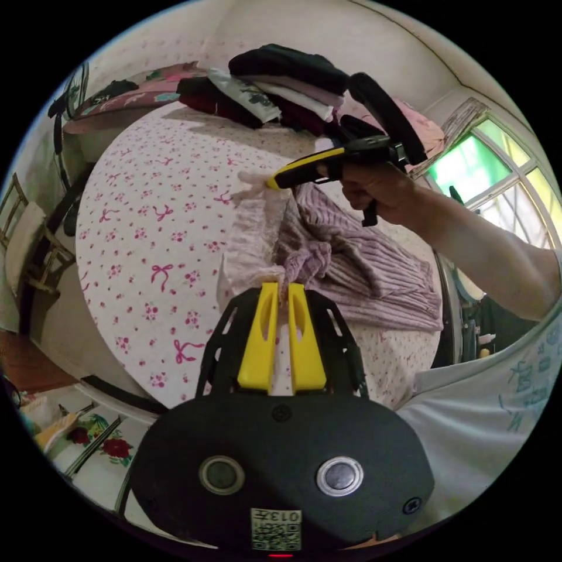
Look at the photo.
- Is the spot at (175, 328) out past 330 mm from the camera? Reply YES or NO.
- NO.
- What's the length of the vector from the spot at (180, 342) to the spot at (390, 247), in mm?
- Approximately 389 mm.
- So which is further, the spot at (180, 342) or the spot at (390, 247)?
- The spot at (390, 247).
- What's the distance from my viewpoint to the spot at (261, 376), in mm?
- Approximately 63 mm.
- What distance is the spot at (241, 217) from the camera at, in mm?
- Approximately 194 mm.
